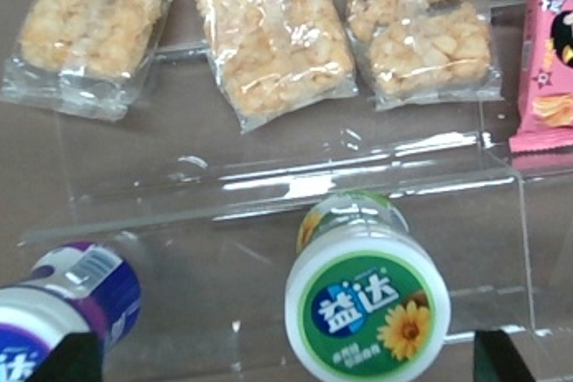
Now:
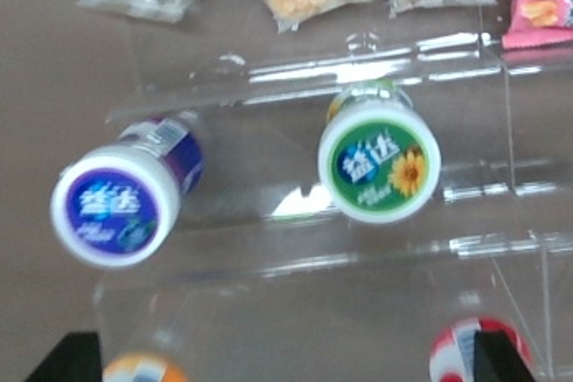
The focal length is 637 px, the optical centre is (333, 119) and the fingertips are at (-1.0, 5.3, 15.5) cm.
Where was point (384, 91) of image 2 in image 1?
[373, 208]
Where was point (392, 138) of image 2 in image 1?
[389, 279]
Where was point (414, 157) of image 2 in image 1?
[416, 308]
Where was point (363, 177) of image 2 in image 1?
[344, 326]
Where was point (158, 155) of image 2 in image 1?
[76, 298]
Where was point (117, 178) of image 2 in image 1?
[11, 338]
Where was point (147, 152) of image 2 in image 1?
[60, 295]
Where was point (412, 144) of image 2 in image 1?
[415, 289]
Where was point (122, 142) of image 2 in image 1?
[31, 280]
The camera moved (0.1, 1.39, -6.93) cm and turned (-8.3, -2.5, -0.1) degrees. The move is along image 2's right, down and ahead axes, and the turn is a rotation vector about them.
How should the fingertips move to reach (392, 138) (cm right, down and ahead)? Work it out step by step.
Same point in image 1: (389, 279)
Lens distortion: small
With the camera's turn undone = (389, 279) rotated by (8.3, 2.5, 0.1) degrees = (415, 184)
Disparity in y = 184 - 138 = 46 px
Pixels from centre = 184 - 119 = 65 px
Depth = (focal length * move down - pixels from centre * move ahead) / disparity = (637 * 1.39 - 65 * (-6.93)) / 46 = (885.43 - (-450.45)) / 46 = 1335.88 / 46 = 29.0 cm
Right of the camera = (x - centre x) * depth / focal length = (392 - 333) * 29.0 / 637 = 2.7 cm
Down from the camera = (y - centre y) * depth / focal length = (138 - 119) * 29.0 / 637 = 0.9 cm
Offset = (right, down, depth) - fingertips = (2.7, 0.9, 29.0) - (-1.0, 5.3, 15.5) = (3.7, -4.4, 13.5) cm
Between the fingers? no
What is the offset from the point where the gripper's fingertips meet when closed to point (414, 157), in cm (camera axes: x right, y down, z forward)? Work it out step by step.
Same point in image 1: (416, 308)
Lens distortion: small
With the camera's turn undone = (416, 308) rotated by (8.3, 2.5, 0.1) degrees = (441, 212)
Disparity in y = 212 - 157 = 55 px
Pixels from centre = 212 - 119 = 93 px
Depth = (focal length * move down - pixels from centre * move ahead) / disparity = (637 * 1.39 - 93 * (-6.93)) / 55 = (885.43 - (-644.49)) / 55 = 1529.92 / 55 = 27.8 cm
Right of the camera = (x - centre x) * depth / focal length = (414 - 333) * 27.8 / 637 = 3.5 cm
Down from the camera = (y - centre y) * depth / focal length = (157 - 119) * 27.8 / 637 = 1.7 cm
Offset = (right, down, depth) - fingertips = (3.5, 1.7, 27.8) - (-1.0, 5.3, 15.5) = (4.5, -3.6, 12.3) cm
Between the fingers? no
